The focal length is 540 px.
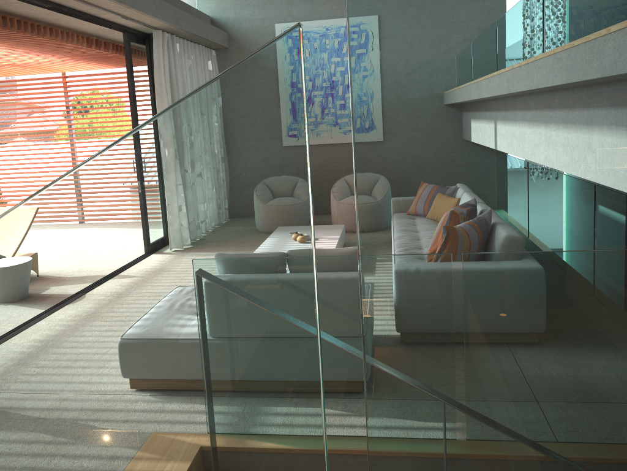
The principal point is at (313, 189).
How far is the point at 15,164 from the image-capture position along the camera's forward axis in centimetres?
1020

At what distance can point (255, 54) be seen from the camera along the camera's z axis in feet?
1.74

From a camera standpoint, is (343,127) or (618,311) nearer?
(618,311)

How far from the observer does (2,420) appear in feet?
2.06

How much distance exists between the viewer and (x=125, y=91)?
9709 millimetres

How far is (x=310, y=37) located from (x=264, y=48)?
885 centimetres

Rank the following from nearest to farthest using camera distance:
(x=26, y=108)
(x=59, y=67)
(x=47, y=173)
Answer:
(x=59, y=67), (x=26, y=108), (x=47, y=173)

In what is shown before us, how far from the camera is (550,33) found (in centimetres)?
49

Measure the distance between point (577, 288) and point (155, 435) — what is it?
47 cm

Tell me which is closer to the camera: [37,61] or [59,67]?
[37,61]

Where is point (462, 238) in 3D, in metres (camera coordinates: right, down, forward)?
(0.15, 0.05, 0.53)

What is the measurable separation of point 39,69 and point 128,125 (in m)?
1.67

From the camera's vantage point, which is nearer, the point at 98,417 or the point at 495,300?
the point at 495,300

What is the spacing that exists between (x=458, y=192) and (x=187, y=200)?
27 cm

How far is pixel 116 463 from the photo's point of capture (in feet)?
2.02

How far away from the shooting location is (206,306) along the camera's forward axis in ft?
1.88

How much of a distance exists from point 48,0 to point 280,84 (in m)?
5.61

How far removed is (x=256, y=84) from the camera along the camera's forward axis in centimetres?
53

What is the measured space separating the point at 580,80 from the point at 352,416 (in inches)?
105

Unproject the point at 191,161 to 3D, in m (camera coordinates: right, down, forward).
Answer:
(-0.13, -0.03, 0.55)

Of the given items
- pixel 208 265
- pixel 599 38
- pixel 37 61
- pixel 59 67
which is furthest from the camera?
pixel 59 67

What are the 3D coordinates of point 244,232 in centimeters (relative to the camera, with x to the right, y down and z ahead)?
(-7, 4, 56)

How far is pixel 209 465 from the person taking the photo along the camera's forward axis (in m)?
0.60
